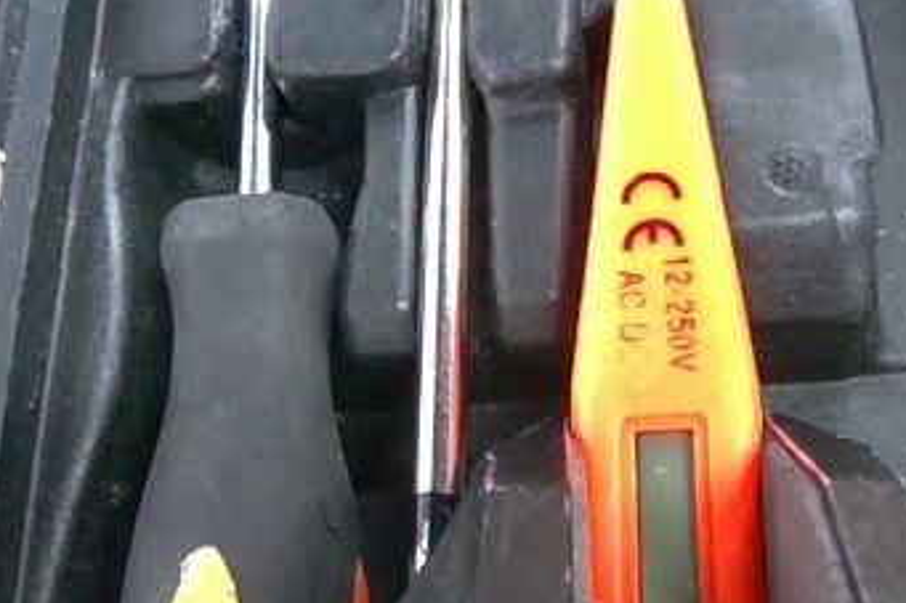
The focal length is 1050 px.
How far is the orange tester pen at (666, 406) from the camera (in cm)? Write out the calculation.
True size ~ 1.6 cm
Edge pixels: (569, 412), (760, 402)
Size in pixels = sqrt((760 - 569)**2 + (412 - 402)**2) = 191 px
Depth = focal length * true size / size in pixels = 1050 * 1.6 / 191 = 8.8 cm
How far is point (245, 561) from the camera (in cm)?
8.9
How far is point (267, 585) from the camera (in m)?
0.088
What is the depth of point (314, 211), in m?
0.105
